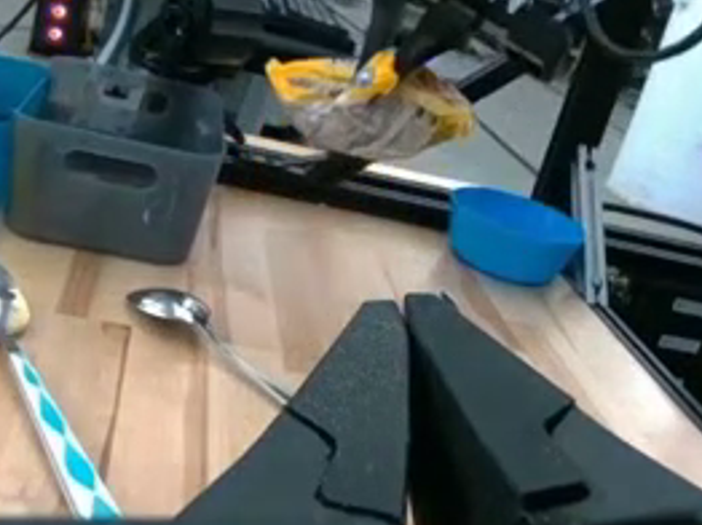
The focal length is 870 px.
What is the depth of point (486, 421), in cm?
7.2
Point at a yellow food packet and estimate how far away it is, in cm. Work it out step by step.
Position in the image: (363, 105)
Edges: (288, 114), (467, 100)
Apparent size = sqrt((467 - 288)**2 + (114 - 100)**2) = 180 px
Actual size ~ 12.1 cm
Depth = focal length * actual size / apparent size = 870 * 12.1 / 180 = 58.5 cm
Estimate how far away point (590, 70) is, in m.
0.775
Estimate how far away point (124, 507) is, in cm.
35.1
